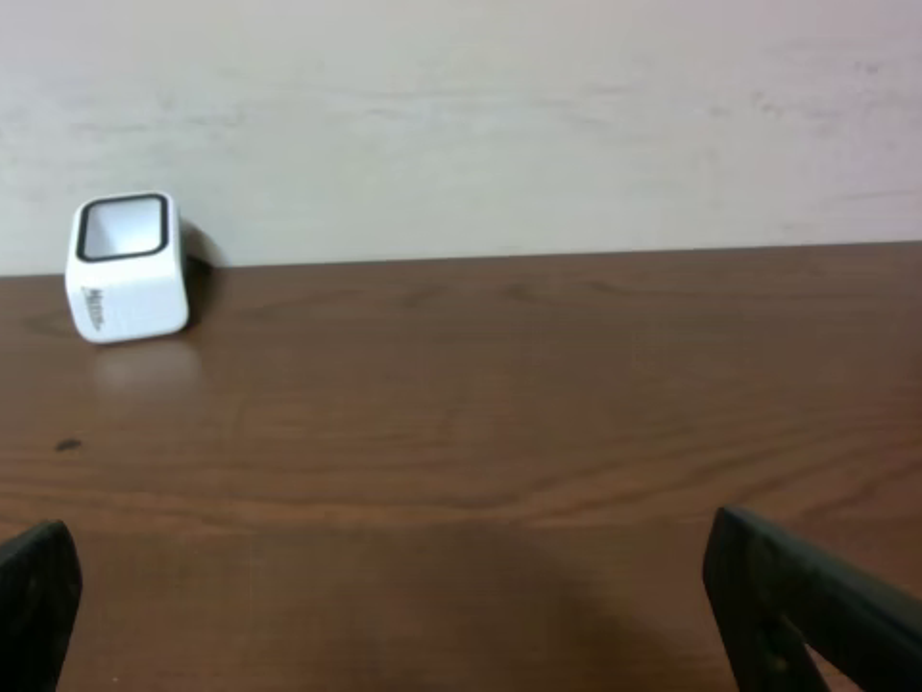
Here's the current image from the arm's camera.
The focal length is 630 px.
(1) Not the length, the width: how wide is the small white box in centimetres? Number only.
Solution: 8.7
